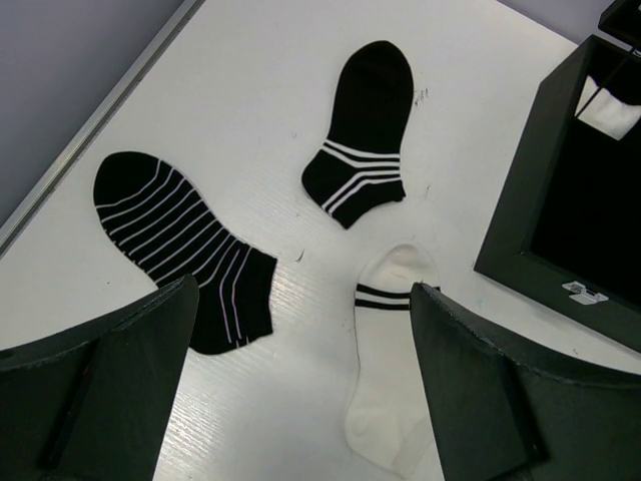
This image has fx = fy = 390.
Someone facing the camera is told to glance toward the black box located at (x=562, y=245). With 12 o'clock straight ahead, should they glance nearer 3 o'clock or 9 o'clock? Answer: 9 o'clock
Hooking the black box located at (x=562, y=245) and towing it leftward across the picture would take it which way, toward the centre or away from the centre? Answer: toward the centre
